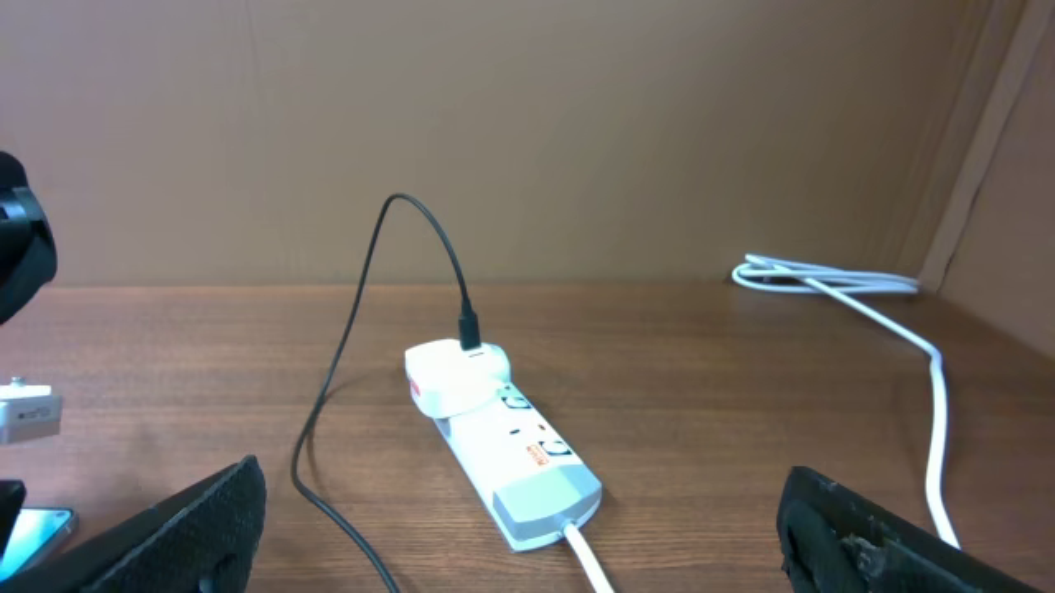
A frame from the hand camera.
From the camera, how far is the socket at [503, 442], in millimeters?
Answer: It's 350 mm away.
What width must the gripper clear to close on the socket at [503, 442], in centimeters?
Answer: Around 6.6 cm, I'd say.
